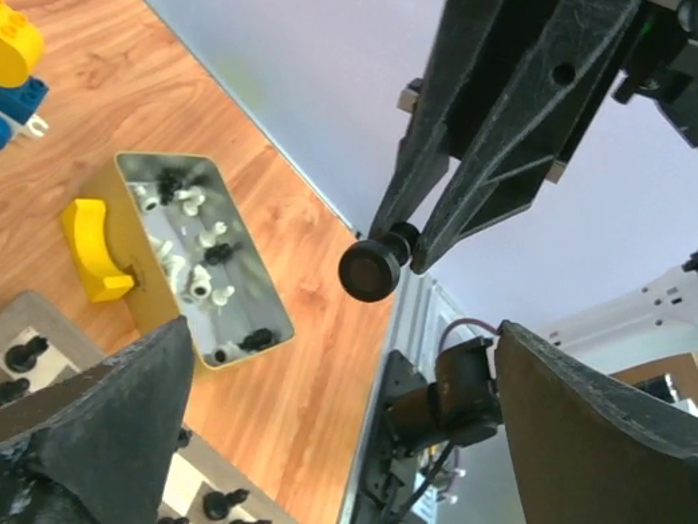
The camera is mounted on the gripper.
Distance from camera: which is greater, point [71, 149] or point [587, 121]? Tell me briefly.
It's point [71, 149].
Which one is more distant from the lens: point [669, 251] or point [549, 118]? Tell me briefly.
Point [669, 251] is farther.
Can you tell how far point [365, 354] is from the camera in cm? A rough figure will do. Tell me briefly.
Its depth is about 67 centimetres.
Of point [30, 69] and point [547, 126], is the latter farther from the camera? Reply YES or NO.
NO
